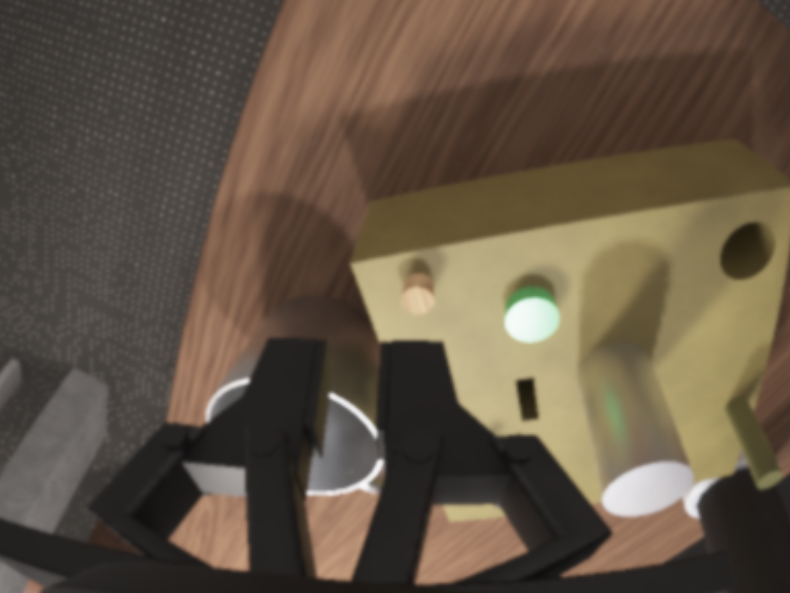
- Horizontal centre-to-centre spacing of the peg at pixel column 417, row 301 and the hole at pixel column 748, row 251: 0.144 metres
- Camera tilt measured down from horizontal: 55°
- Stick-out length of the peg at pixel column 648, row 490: 0.068 metres
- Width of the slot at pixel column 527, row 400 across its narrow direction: 0.009 metres
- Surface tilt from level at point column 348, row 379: 86°
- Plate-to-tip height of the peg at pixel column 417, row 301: 0.010 metres
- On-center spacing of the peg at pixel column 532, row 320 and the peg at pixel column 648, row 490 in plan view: 0.058 metres
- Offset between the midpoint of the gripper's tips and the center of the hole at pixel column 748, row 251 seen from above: 0.150 metres
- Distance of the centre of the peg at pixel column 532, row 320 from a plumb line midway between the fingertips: 0.080 metres
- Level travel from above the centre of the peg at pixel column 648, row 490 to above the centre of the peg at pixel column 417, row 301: 0.103 metres
